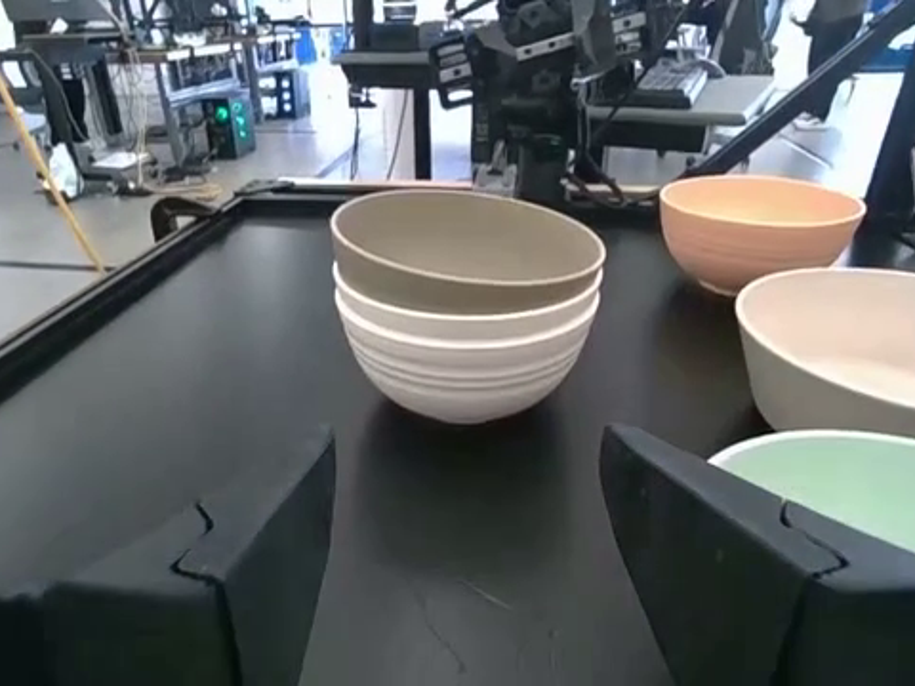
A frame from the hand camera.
**The white bowl at (x=467, y=382): still ahead of the fingertips after they advance 300 mm in the direction they face? Yes or no?**
no

